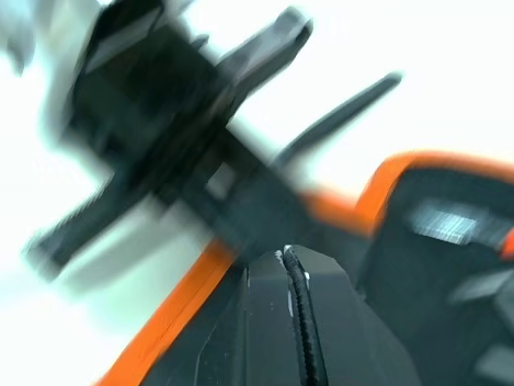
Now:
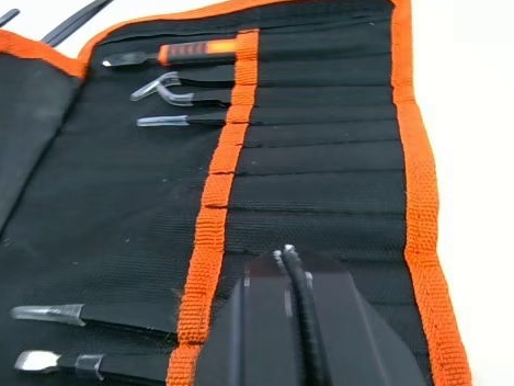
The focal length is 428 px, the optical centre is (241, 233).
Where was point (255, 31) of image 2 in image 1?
out of view
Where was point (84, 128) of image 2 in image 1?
hidden
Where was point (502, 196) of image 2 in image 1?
out of view
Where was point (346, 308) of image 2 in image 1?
on the gripper
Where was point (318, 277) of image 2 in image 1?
on the gripper
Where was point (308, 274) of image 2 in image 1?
on the gripper
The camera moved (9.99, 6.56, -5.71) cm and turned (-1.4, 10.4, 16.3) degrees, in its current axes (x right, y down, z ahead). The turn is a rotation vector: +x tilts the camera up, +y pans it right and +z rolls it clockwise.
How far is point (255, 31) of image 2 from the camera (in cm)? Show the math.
Match in image 1: out of view, so can't triangulate
Depth by eye ≈ 20.7 cm
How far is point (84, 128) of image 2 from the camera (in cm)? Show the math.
Match in image 1: hidden, so can't triangulate
Depth by eye ≈ 19.4 cm
